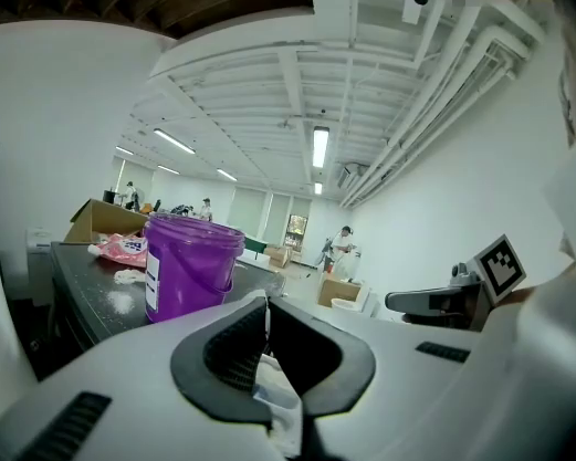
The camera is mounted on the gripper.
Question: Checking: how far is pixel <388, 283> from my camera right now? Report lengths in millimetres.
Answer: Estimated at 2045 millimetres.

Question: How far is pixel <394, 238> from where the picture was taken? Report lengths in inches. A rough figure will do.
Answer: The camera is 89 inches from pixel <394, 238>.

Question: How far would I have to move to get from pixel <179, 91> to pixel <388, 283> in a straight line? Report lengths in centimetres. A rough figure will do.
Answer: About 391 centimetres apart.

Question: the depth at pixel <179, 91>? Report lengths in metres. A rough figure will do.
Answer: 1.60 metres.

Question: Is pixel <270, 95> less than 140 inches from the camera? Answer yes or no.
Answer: yes

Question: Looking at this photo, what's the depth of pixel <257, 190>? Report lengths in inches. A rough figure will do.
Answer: The depth is 172 inches.

